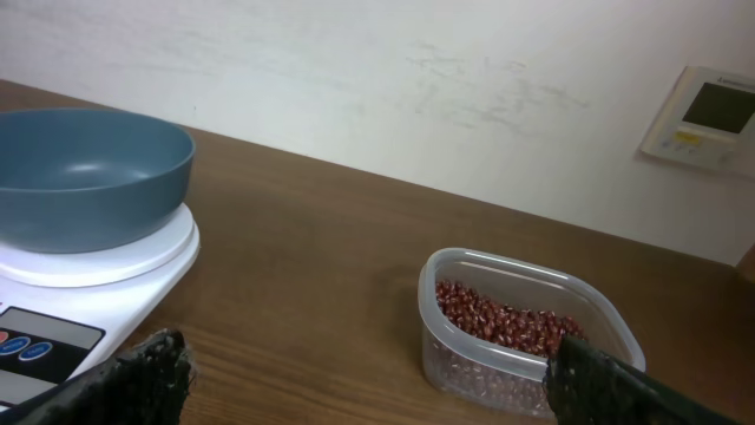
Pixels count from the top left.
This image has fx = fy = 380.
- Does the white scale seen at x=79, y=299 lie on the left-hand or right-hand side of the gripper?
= left
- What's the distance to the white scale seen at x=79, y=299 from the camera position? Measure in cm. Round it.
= 27
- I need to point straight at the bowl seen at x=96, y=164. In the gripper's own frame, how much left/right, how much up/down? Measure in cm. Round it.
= 27 left, 4 down
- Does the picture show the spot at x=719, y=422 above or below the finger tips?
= below
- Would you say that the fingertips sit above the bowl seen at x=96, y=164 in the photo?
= no
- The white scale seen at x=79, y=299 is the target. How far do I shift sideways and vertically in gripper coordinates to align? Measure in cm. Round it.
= 21 left, 10 down
